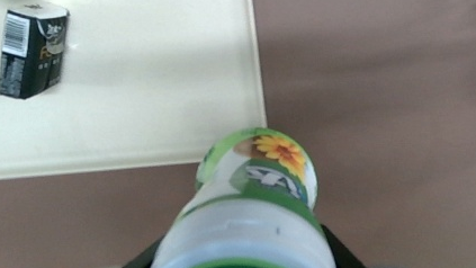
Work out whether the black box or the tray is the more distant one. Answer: It's the tray.
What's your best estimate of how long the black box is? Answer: I'd guess 7.8 cm.
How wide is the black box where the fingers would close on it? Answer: roughly 5.2 cm
